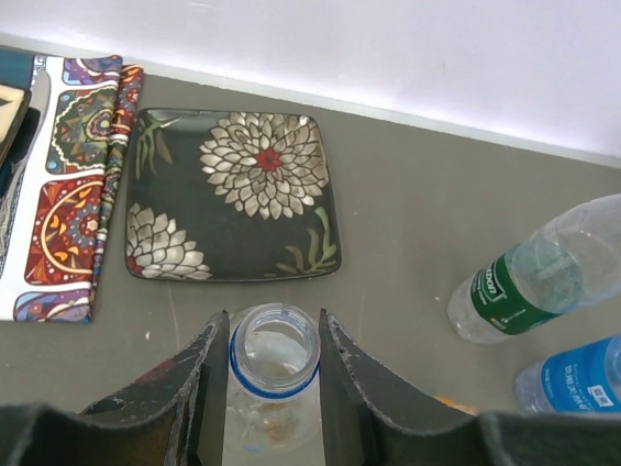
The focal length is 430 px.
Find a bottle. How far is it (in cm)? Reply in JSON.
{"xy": [577, 261], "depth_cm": 28.2}
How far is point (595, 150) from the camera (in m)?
0.585
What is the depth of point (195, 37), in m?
0.481
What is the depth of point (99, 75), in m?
0.460
